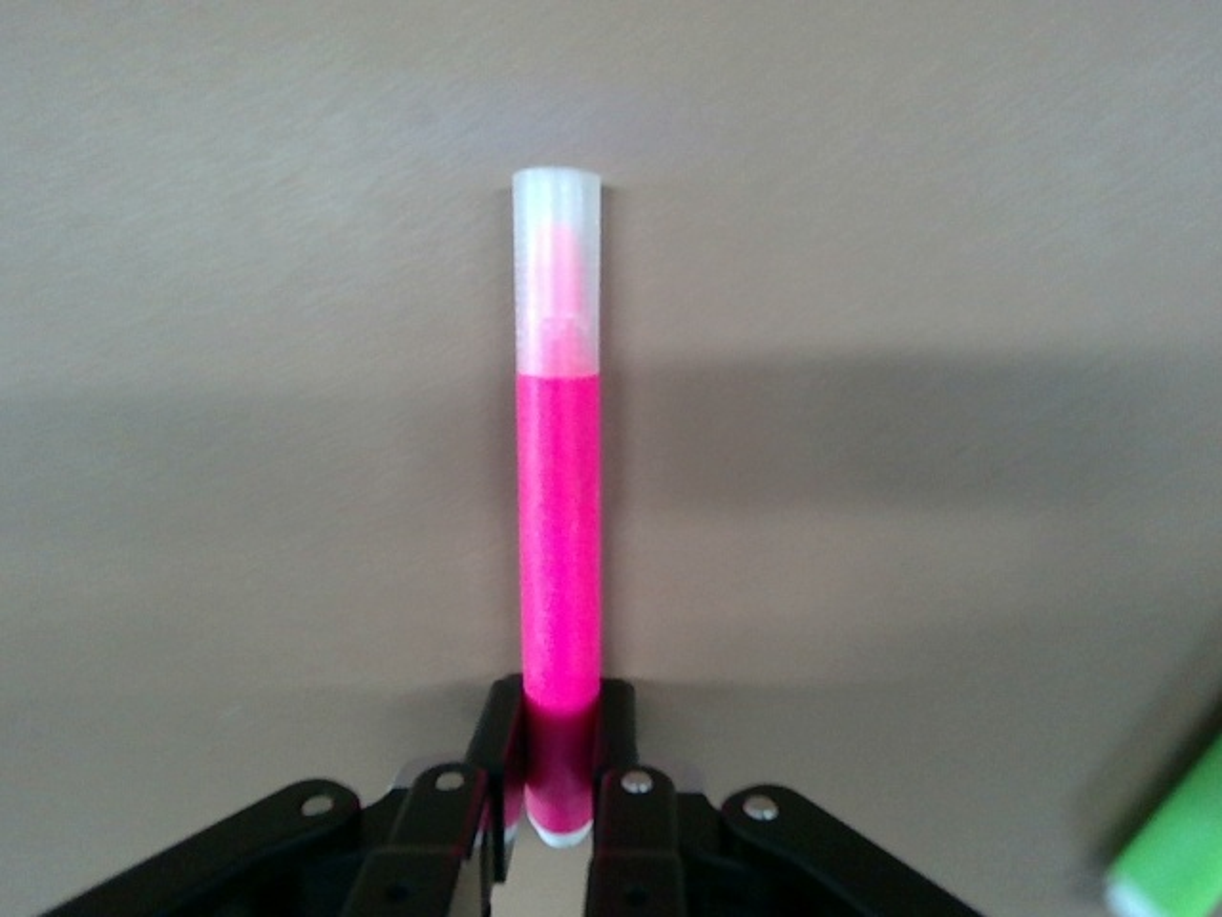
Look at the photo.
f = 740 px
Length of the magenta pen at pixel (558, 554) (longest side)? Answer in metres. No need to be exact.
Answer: Approximately 0.13 m.
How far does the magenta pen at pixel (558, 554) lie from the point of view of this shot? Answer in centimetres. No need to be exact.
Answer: Approximately 13 cm.
